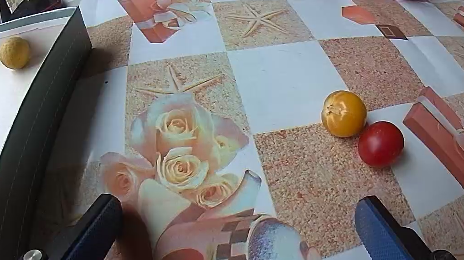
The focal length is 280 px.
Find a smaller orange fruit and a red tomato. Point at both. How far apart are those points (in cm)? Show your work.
Smaller orange fruit: pixel (343, 111), depth ≈ 12.4 cm
Red tomato: pixel (381, 142), depth ≈ 11.3 cm
Offset across the image ≈ 2.0 cm
Depth offset = 12.4 − 11.3 = 1.1 cm
Straight-line distance = √(offset across the image² + depth offset²) = √(2.0² + 1.1²) = 2.3 cm
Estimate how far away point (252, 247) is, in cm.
10.3
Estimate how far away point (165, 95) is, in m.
0.151
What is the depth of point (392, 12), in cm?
22.3
